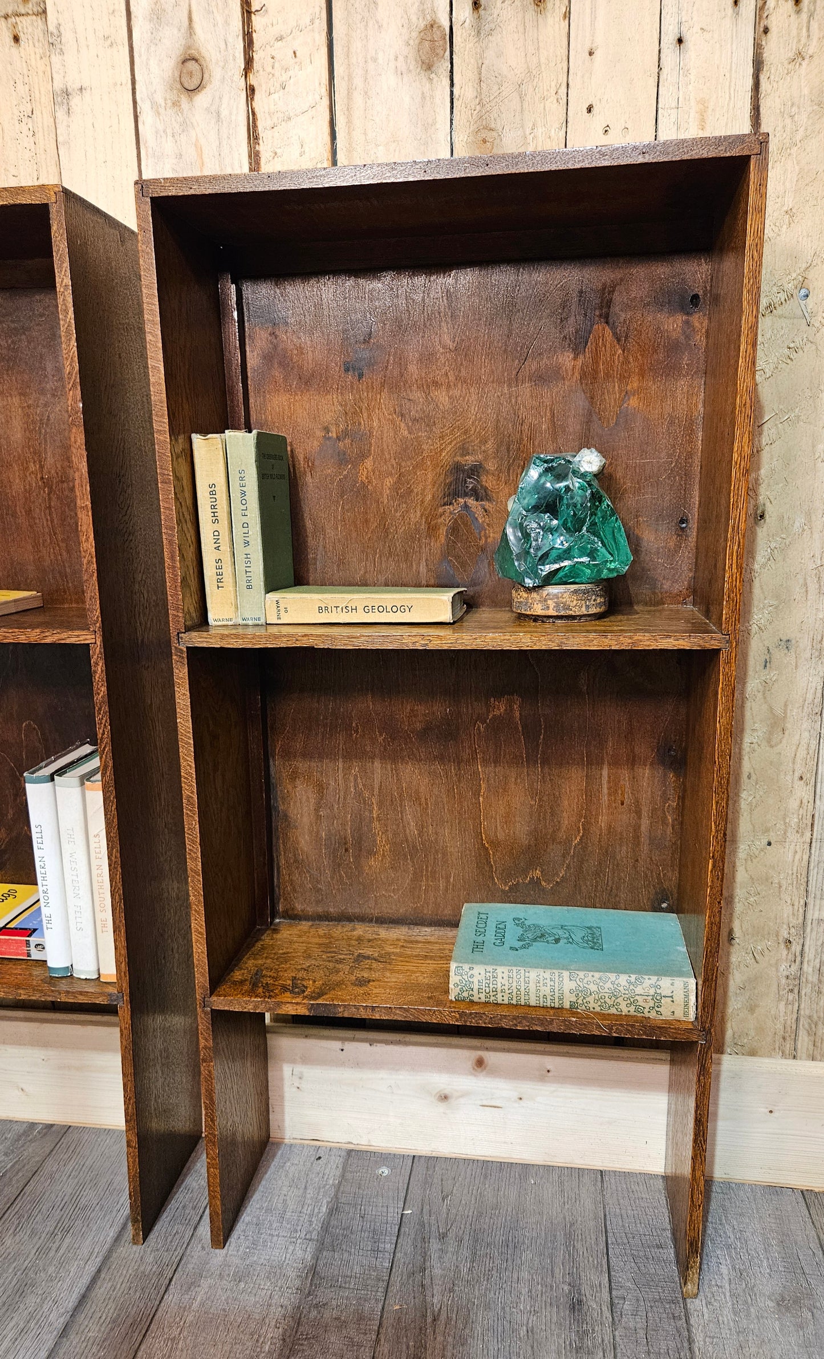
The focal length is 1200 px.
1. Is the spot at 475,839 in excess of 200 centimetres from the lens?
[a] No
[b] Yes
a
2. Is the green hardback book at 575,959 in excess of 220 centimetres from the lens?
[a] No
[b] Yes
a
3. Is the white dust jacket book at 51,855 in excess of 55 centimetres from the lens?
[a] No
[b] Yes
b
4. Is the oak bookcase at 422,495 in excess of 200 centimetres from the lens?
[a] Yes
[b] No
b
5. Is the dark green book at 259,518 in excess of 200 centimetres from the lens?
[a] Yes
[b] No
b
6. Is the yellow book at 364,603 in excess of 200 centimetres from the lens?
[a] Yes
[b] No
b
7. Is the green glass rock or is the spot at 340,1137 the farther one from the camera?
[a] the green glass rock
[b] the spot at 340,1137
b
